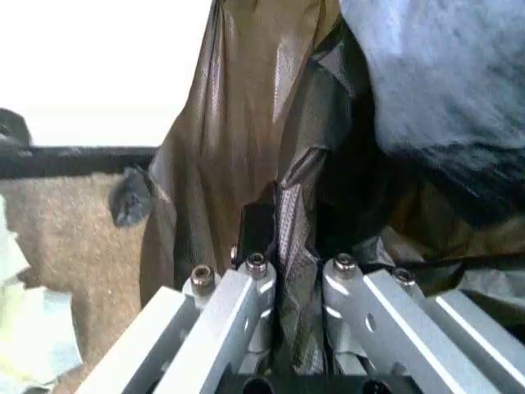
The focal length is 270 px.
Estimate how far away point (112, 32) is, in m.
0.286
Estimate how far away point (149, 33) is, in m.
0.293
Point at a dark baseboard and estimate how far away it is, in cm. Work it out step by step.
Location: (68, 160)
Edges: (77, 147), (78, 175)
Size in the image = √((78 − 77)² + (175 − 147)²) = 28 px
Actual size ≈ 4.2 cm
Distance from the camera = focal length × actual size / size in the image = 270 × 4.2 / 28 = 40.5 cm
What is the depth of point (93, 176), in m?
0.431
